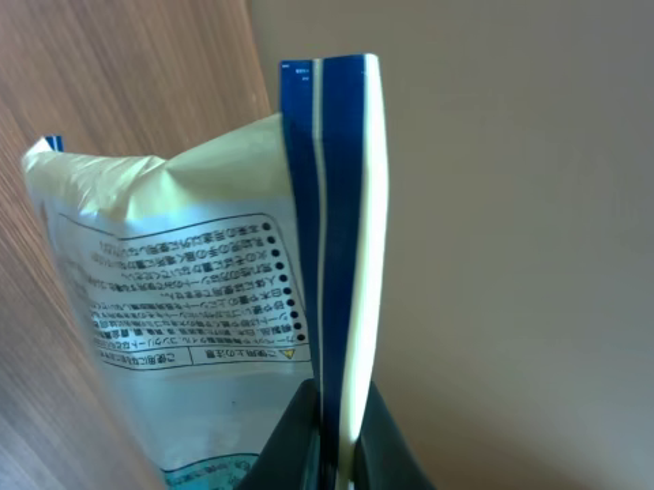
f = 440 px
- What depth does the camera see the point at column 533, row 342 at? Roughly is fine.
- 0.67 meters
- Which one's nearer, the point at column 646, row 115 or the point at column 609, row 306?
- the point at column 646, row 115
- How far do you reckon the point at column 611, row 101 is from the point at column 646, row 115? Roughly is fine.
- 0.04 meters
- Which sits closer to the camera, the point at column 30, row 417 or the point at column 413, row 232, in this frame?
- the point at column 30, row 417
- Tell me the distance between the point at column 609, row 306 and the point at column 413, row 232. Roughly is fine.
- 0.28 meters
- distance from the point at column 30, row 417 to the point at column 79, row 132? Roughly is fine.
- 0.25 meters
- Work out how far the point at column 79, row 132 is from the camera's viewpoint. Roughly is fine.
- 0.40 meters
